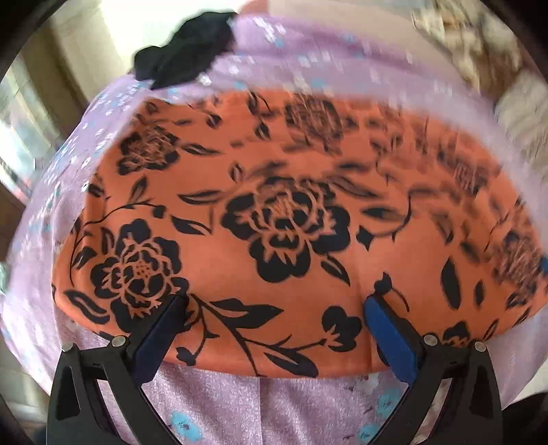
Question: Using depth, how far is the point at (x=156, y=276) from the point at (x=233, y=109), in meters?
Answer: 0.191m.

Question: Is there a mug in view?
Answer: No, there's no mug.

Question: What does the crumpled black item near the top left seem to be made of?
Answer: Fabric

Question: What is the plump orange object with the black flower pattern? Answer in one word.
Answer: Pillow

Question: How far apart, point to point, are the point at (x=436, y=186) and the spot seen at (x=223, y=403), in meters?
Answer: 0.241m.

